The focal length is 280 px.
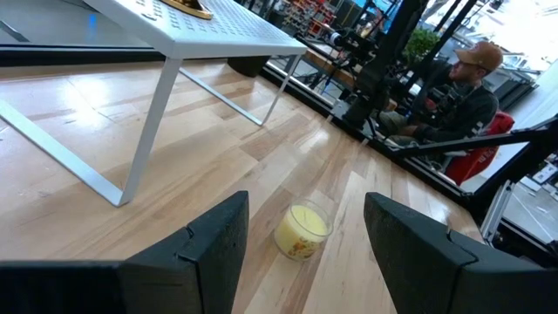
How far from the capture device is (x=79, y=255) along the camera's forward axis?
0.677 ft

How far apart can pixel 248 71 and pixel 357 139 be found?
13.85 inches

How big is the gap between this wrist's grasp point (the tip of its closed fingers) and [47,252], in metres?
0.202

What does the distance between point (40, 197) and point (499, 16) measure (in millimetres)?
4931

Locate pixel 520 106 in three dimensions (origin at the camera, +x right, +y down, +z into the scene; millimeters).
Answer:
(3083, -674, 3590)

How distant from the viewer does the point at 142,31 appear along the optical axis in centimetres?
18.4

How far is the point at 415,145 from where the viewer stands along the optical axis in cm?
82.2

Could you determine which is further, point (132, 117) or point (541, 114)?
point (541, 114)

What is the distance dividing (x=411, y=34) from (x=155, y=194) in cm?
64.2

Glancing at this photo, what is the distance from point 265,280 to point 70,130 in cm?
25.7

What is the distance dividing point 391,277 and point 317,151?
0.478 meters

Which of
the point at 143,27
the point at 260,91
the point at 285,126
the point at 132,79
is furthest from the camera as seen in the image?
the point at 260,91

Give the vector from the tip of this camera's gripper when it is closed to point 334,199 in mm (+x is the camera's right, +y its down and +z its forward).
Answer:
(72, 43, 329)

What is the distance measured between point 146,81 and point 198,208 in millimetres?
277

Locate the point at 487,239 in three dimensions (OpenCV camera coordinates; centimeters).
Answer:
(50.5, 19.6, 68.3)

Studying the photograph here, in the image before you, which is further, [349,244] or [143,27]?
[349,244]

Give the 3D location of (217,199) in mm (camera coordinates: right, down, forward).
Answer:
(-72, 45, 320)

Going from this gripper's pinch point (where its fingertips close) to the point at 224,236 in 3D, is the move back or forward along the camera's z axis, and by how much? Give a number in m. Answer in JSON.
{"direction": "back", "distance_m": 0.032}

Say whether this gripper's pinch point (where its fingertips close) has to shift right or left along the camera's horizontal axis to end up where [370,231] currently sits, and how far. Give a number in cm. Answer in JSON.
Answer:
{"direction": "right", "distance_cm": 2.1}

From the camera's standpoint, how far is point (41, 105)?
0.308 meters

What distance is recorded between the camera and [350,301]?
0.292 metres

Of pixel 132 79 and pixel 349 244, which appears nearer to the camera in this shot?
pixel 349 244

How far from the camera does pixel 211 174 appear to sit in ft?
1.147

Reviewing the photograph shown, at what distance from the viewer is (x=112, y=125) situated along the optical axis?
335 mm

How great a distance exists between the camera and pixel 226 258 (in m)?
0.079

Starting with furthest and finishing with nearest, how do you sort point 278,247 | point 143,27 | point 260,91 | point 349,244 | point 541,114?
point 541,114 > point 260,91 > point 349,244 > point 278,247 > point 143,27

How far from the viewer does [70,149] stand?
278 millimetres
